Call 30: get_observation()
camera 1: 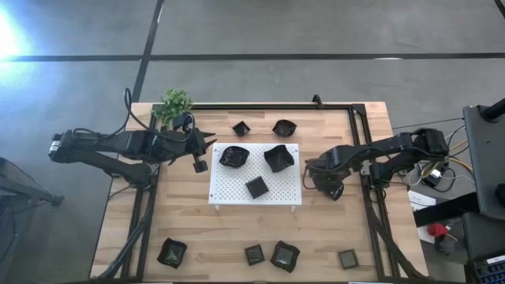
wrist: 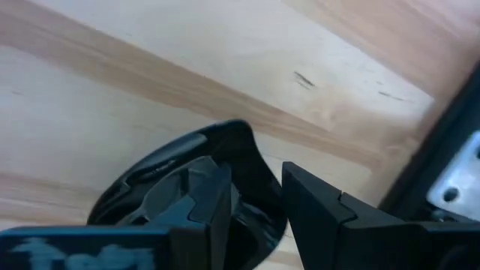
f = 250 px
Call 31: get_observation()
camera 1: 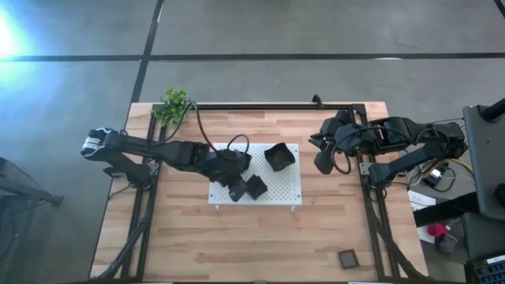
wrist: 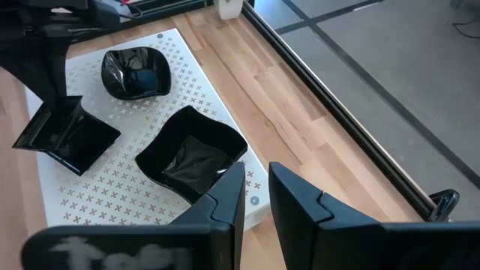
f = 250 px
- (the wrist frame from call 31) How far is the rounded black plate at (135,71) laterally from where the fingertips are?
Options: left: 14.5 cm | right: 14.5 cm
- left: 14.5 cm
